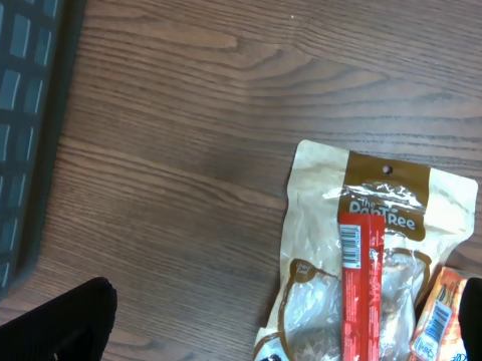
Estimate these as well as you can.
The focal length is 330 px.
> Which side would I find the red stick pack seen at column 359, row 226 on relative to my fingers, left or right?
Should be right.
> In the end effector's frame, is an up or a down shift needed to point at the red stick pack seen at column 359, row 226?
It's down in the gripper's frame.
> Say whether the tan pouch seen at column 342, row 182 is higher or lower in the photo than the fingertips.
The tan pouch seen at column 342, row 182 is higher in the photo.
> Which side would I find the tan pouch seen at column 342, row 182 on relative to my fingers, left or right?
Should be right.
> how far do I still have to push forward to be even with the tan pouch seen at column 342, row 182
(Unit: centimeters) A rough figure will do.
Around 17 cm to go.
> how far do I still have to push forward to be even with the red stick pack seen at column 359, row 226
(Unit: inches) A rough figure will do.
About 5 in.
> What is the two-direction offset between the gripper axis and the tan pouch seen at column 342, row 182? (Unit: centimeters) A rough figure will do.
Move 5 cm to the right and 4 cm down.
